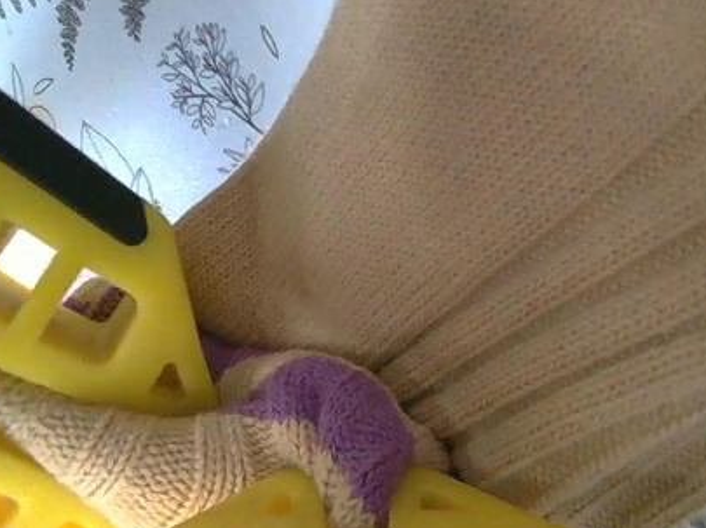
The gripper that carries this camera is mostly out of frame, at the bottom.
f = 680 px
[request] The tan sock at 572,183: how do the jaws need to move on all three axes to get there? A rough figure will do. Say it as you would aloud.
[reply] Three centimetres right, four centimetres up and one centimetre forward
